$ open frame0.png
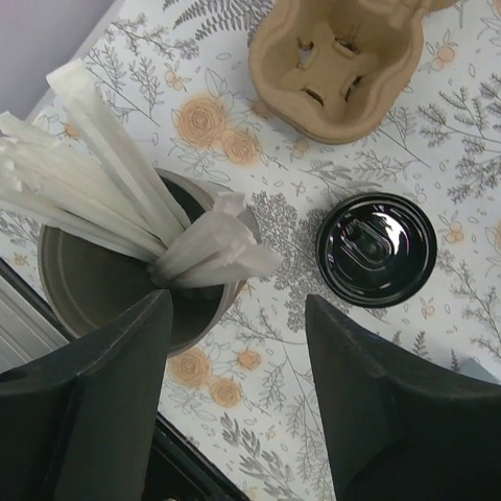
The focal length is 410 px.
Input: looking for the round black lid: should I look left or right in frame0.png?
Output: Right
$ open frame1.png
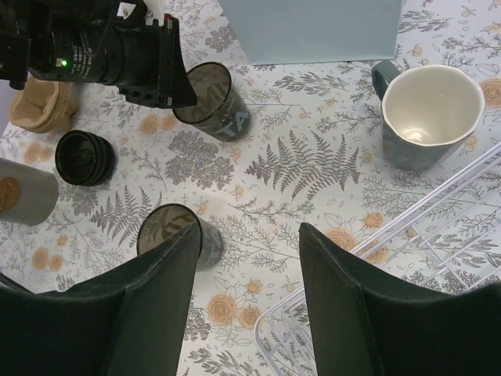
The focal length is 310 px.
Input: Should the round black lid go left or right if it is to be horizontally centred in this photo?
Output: Right
